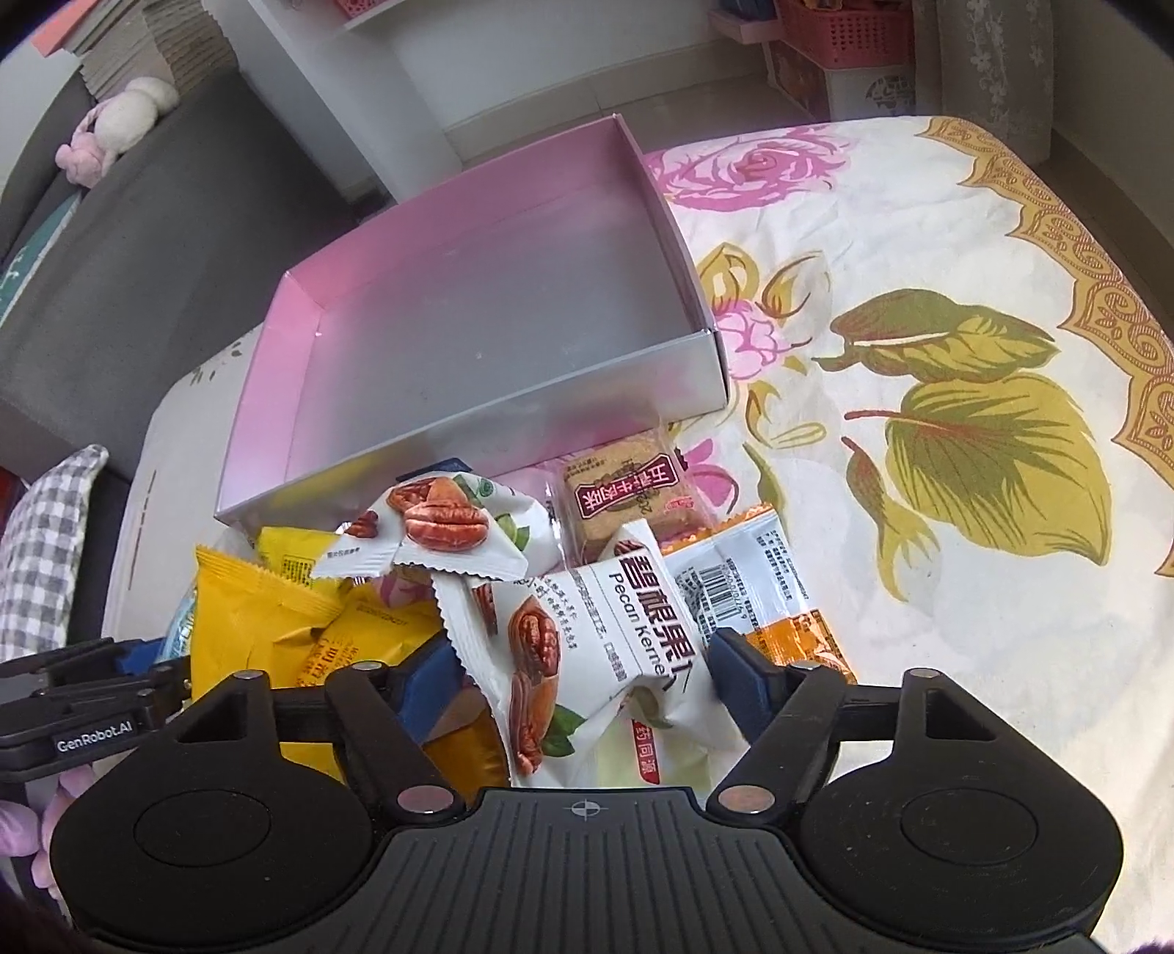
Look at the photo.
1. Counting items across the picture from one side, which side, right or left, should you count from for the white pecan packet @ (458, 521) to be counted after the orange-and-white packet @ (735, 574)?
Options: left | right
right
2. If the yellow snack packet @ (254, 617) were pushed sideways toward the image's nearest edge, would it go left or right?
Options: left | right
left
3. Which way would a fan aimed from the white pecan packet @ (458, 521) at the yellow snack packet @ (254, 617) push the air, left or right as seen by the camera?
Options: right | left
left
